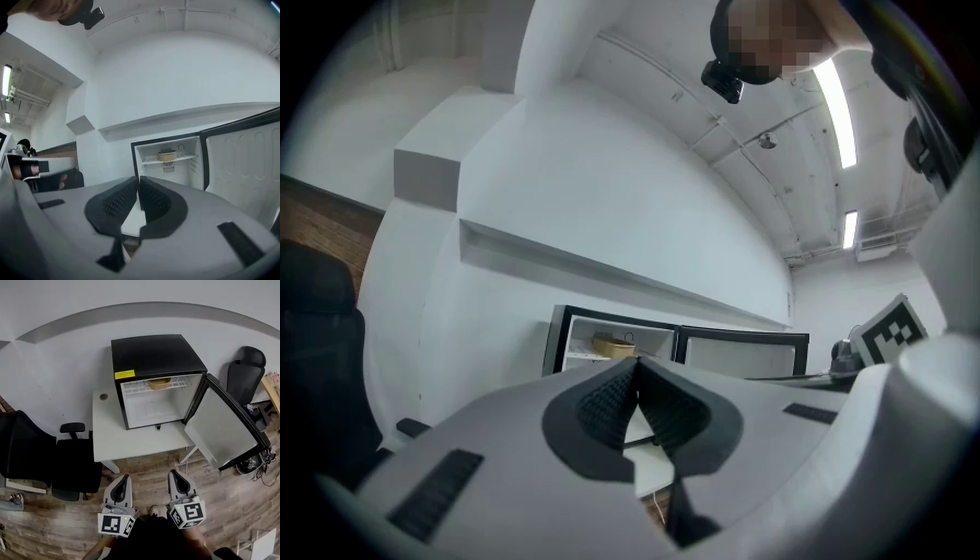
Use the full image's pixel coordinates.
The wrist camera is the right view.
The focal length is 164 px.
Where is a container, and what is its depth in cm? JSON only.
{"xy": [612, 345], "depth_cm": 50.3}
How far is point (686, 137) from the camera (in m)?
1.396
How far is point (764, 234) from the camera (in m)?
2.390
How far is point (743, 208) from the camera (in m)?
1.988
